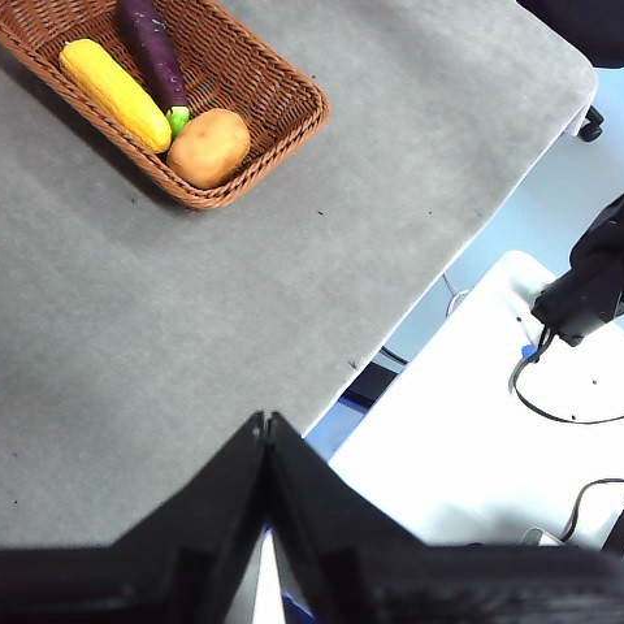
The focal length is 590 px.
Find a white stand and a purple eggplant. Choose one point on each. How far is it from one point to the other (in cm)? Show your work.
White stand: pixel (490, 443), depth: about 52.7 cm
Purple eggplant: pixel (154, 44), depth: about 58.2 cm
Offset in the image plane: about 49.0 cm
Depth offset = 58.2 - 52.7 = 5.5 cm
Straight-line distance = sqrt(offset in the image plane^2 + depth offset^2) = sqrt(49.0^2 + 5.5^2) = 49.3 cm
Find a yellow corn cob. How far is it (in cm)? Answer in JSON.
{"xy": [115, 95], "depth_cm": 53.9}
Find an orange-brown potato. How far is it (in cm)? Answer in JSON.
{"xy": [207, 146], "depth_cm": 54.5}
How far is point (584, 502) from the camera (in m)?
0.526
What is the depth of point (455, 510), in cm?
49.5
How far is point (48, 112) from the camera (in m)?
0.557
